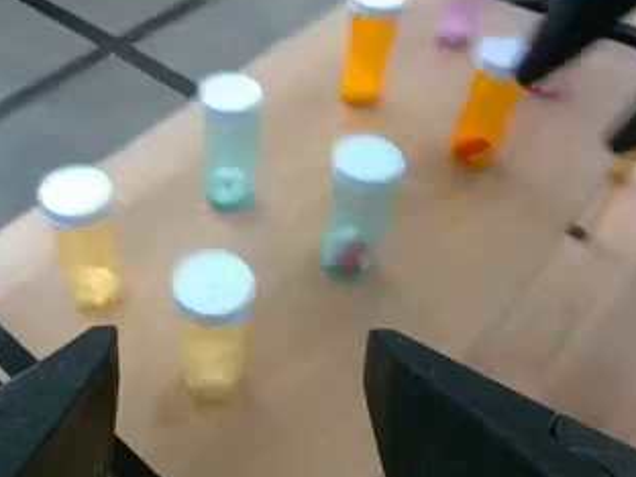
**Question:** Can you tell how far the surface at [282, 166] is from the camera, in m? Round it. Reply in plain English.
**Answer:** In this image, the depth of the surface at [282, 166] is roughly 0.3 metres.

**Question:** camera distance: the surface at [7, 74] less than the surface at [263, 129]? True or false?
**Answer:** False.

**Question:** How much distance separates the camera from the surface at [266, 37], in m? Round it. Reply in plain English.
**Answer:** The depth of the surface at [266, 37] is 2.2 metres.

**Question:** How far is the surface at [11, 117] from me, looking through this camera, in m? Round it. Reply in plain English.
**Answer:** The picture puts the surface at [11, 117] at a depth of 1.8 metres.

**Question:** Depth of the surface at [141, 125] from the viewer, in m? Round it. Reply in plain English.
**Answer:** The camera is separated from the surface at [141, 125] by 1.9 metres.

